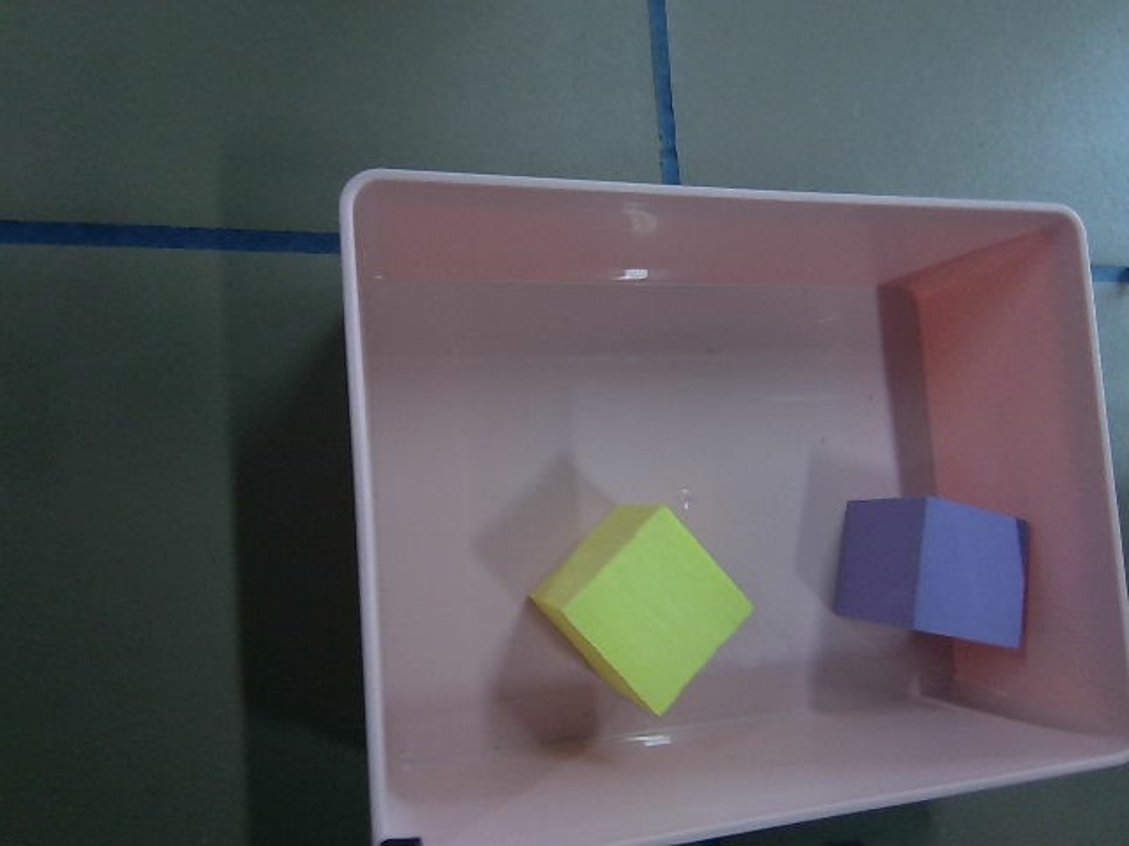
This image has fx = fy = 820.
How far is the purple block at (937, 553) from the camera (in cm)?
37.8
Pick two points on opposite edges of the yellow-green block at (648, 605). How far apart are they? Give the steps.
Physical span ≈ 7.8 cm
Edge pixels: (584, 541), (705, 662)
Span in pixels = √((705 - 584)² + (662 - 541)²) = 171 px
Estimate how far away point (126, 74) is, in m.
0.365
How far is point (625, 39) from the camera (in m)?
0.434
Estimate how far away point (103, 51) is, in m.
0.363
